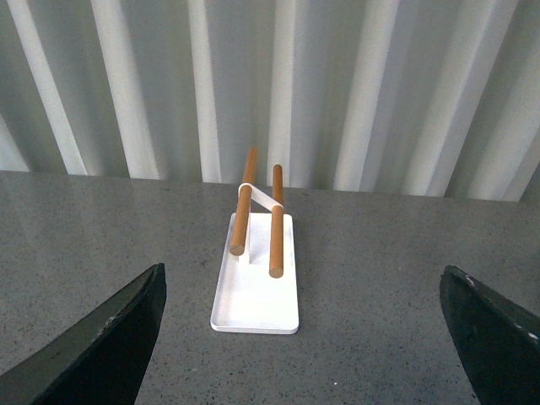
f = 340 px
Compute the lateral displacement of the tray at (252,305) from the center of the fingertips. Measure in centimeters.

For the tray at (252,305): 3.0 centimeters to the left.

I want to know how far the tray at (252,305) is from the camera. Measure in centimeters.

About 43.2 centimeters from the camera.

